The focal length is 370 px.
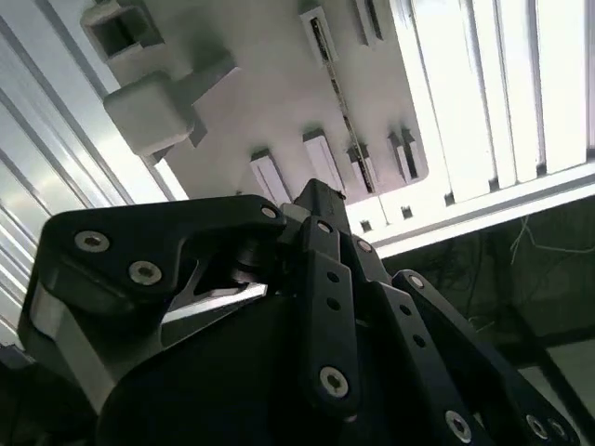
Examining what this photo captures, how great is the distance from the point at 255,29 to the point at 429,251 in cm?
123.1

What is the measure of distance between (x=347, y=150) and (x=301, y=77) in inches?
2.70

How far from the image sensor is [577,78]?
0.278 metres

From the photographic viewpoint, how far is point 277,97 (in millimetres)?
285

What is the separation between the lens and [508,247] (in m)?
1.338

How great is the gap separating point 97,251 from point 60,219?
0.44 inches

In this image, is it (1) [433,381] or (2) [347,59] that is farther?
(2) [347,59]

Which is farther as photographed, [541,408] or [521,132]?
[521,132]

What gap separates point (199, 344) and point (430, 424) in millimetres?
44

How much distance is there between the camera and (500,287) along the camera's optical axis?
1.438 metres

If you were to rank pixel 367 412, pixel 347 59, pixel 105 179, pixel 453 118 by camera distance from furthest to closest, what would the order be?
1. pixel 105 179
2. pixel 453 118
3. pixel 347 59
4. pixel 367 412

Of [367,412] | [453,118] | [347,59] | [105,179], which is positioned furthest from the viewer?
[105,179]

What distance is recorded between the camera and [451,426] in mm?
65

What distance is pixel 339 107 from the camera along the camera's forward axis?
28.8 cm

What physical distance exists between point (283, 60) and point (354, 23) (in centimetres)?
5.7

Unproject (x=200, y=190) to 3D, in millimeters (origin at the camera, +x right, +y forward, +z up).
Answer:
(-86, 330, 27)

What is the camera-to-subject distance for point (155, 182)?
33.6 centimetres

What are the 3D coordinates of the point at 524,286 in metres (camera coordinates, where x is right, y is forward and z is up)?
(0.900, 1.435, -0.262)

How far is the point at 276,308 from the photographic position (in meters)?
0.087

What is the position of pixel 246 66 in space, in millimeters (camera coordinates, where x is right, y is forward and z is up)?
(-37, 274, 115)

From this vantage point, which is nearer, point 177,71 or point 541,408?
point 541,408

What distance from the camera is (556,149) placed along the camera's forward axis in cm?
30.7

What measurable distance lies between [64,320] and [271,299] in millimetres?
43
